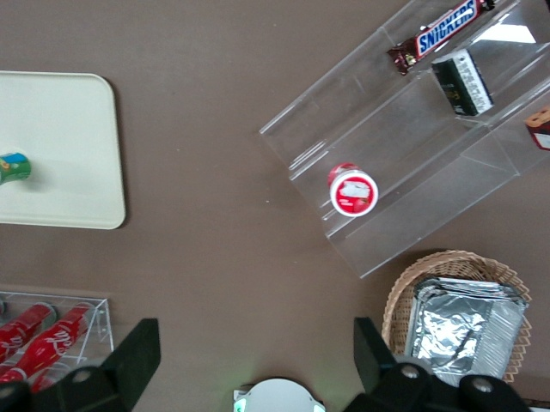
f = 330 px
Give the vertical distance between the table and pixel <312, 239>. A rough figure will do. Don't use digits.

zero centimetres

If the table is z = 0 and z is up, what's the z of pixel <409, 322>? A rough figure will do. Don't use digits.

seven centimetres

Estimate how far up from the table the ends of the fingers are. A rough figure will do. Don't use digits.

forty-two centimetres

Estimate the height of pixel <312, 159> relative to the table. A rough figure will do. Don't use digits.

zero centimetres

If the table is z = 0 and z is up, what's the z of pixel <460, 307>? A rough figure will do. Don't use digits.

six centimetres

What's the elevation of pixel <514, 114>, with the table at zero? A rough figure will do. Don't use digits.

fifteen centimetres

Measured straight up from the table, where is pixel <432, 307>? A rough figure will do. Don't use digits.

seven centimetres

